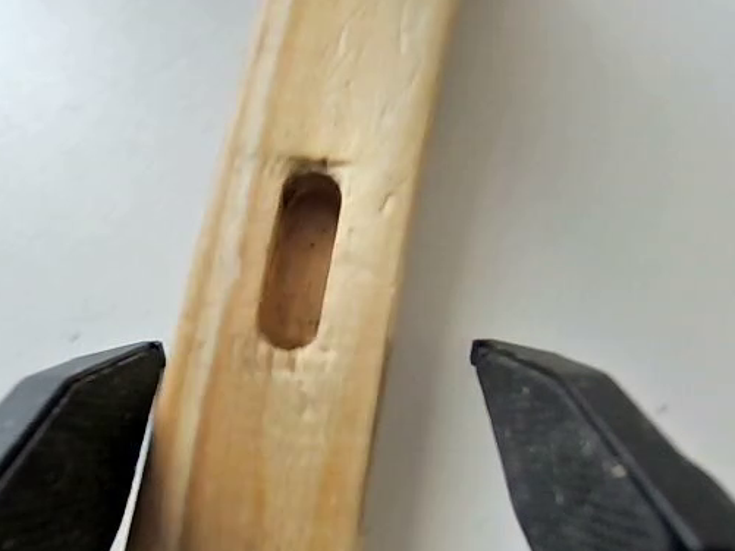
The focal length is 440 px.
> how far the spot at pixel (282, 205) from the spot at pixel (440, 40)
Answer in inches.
2 in.
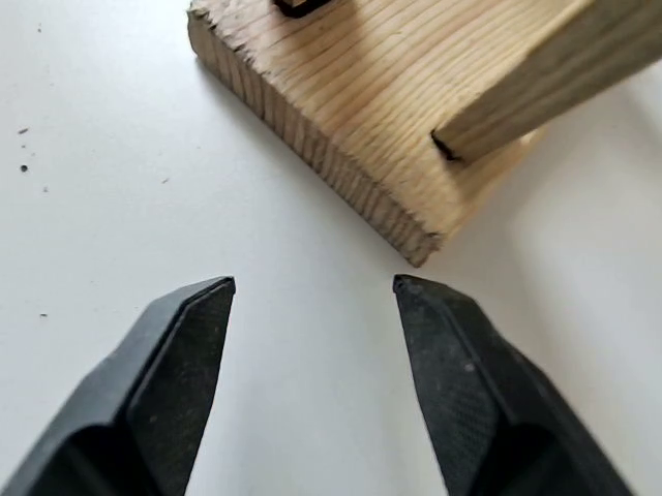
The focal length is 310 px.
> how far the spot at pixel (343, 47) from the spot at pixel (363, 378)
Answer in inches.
5 in.
